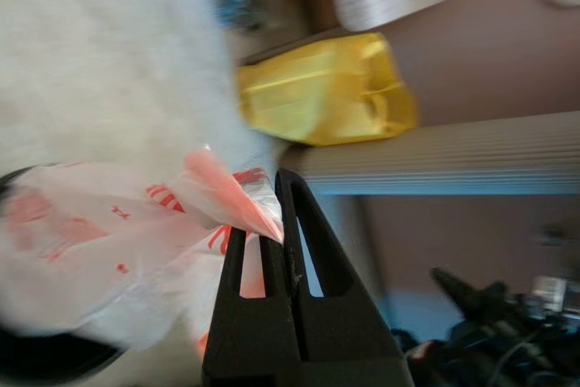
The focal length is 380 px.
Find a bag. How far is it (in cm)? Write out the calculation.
Position in the image: (325, 94)
Endpoints: (241, 105), (402, 82)
Apparent size = √((402 − 241)² + (105 − 82)²) = 163 px
Physical size ≈ 38.3 cm
Distance = focal length × physical size ÷ apparent size = 380 × 38.3 ÷ 163 = 89.3 cm
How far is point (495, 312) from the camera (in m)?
0.52
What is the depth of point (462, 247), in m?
1.15
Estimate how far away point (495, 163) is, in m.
0.66
